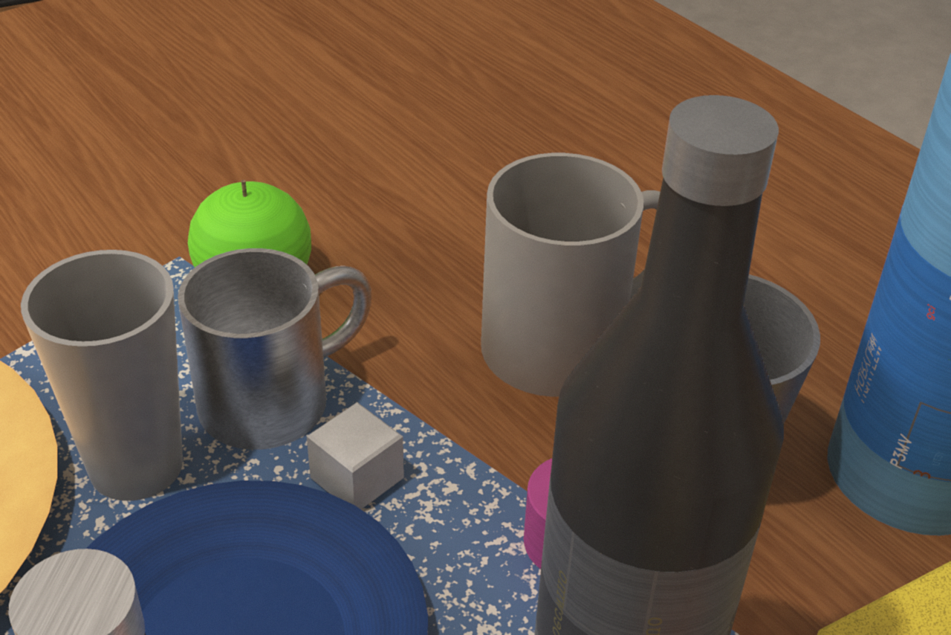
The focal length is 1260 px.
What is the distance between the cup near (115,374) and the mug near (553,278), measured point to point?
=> Just about 219 mm.
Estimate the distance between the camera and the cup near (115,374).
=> About 562 mm from the camera.
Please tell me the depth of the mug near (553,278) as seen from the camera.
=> Its depth is about 637 mm.
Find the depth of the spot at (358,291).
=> The camera is 675 mm from the spot at (358,291).
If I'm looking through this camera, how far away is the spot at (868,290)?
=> It's 768 mm away.
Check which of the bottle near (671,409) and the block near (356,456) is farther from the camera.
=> The block, I'd say.
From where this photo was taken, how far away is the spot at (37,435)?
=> It's about 633 mm away.
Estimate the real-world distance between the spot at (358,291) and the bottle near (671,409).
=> Just about 317 mm.
